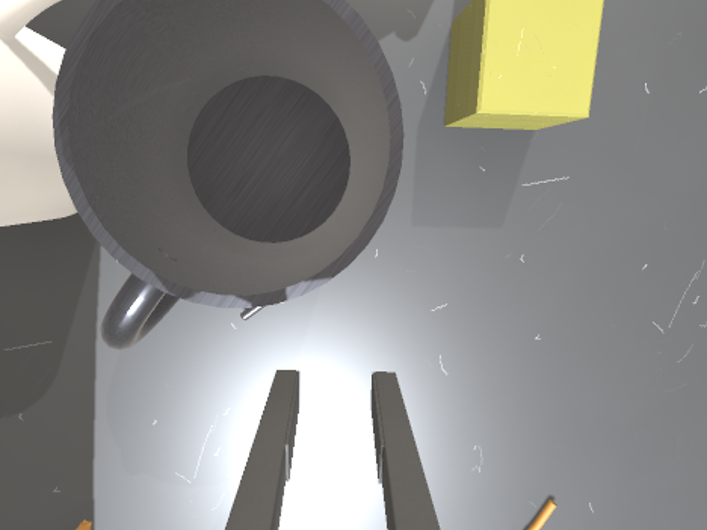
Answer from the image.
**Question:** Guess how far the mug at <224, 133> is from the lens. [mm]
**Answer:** around 188mm

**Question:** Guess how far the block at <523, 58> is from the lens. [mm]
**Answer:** around 159mm

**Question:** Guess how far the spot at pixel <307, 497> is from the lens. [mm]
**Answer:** around 225mm

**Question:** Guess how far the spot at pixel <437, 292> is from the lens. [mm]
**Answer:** around 213mm

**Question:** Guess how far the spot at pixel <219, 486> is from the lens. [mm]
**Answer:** around 220mm

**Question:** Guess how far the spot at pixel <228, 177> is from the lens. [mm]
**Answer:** around 192mm

